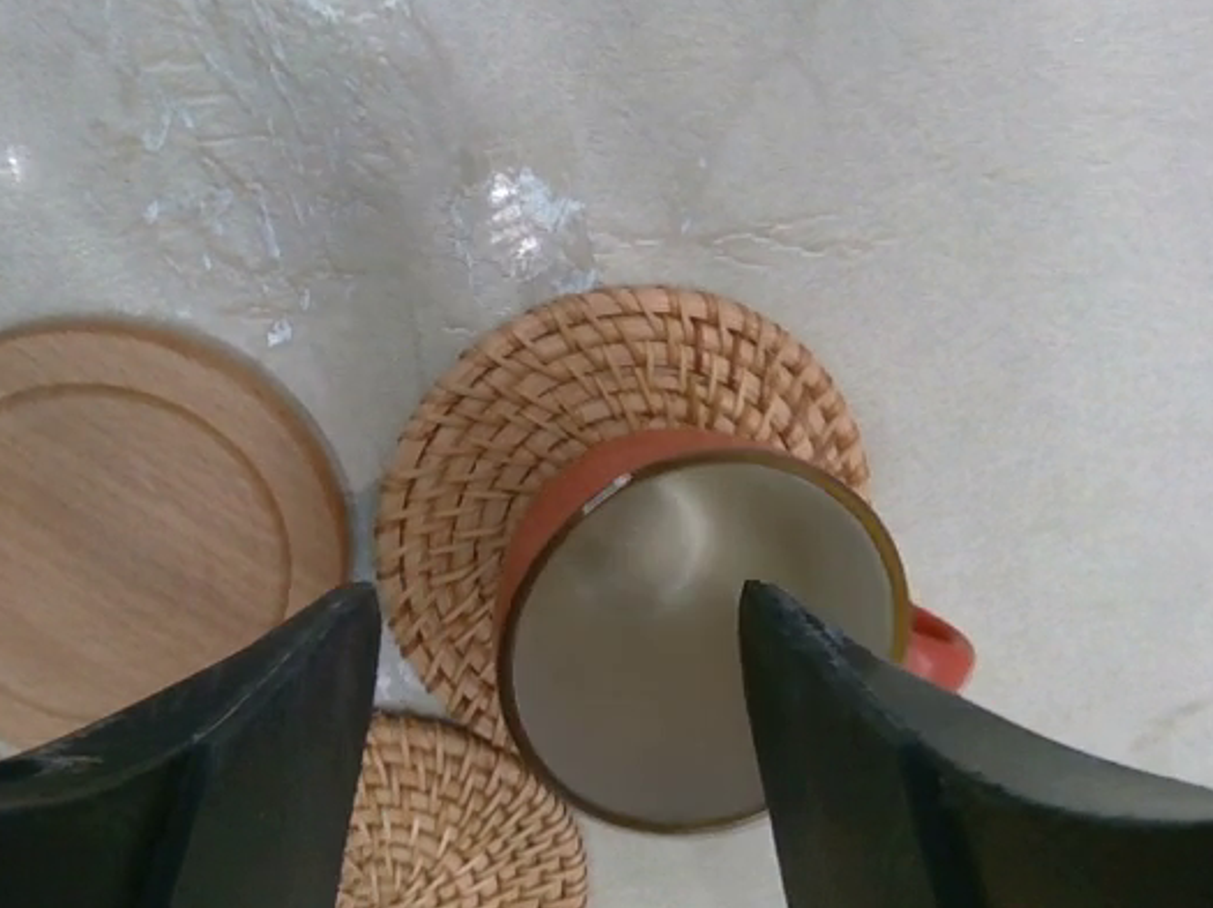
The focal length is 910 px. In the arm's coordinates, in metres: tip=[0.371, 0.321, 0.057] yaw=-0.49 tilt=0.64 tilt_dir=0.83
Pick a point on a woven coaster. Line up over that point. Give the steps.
Woven coaster: at (590, 368)
Spot straight below the gripper: (526, 533)
Error right in the picture ~ 0.014 m
Error up in the picture ~ 0.033 m
Picture right, in the arm's axes = (cos(yaw), sin(yaw)) = (cos(-0.49), sin(-0.49)) = (0.882, -0.471)
Picture up, in the arm's axes = (-sin(yaw), cos(yaw)) = (0.471, 0.882)
Move = error right * picture right + error up * picture up = 0.014 * (0.882, -0.471) + 0.033 * (0.471, 0.882) = (0.028, 0.023) m
Goal = tip + move = (0.371, 0.321) + (0.028, 0.023) = (0.399, 0.344) m
Length of the move = sqrt(0.028**2 + 0.023**2) = 0.036 m
Lined up before the move (within 0.02 m)? 0.036 >= 0.02, so no
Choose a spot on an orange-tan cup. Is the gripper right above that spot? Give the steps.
Orange-tan cup: at (636, 546)
Spot straight below the gripper: (526, 533)
Error right in the picture ~ 0.020 m
Error up in the picture ~ 0.001 m
Picture right, in the arm's axes = (cos(yaw), sin(yaw)) = (cos(-0.49), sin(-0.49)) = (0.882, -0.471)
Picture up, in the arm's axes = (-sin(yaw), cos(yaw)) = (0.471, 0.882)
Move = error right * picture right + error up * picture up = 0.020 * (0.882, -0.471) + 0.001 * (0.471, 0.882) = (0.018, -0.009) m
Goal = tip + move = (0.371, 0.321) + (0.018, -0.009) = (0.389, 0.312) m
Length of the move = sqrt(0.018**2 + (-0.009)**2) = 0.02012 m
Lined up (within 0.02 m)? 0.02012 >= 0.02, so no
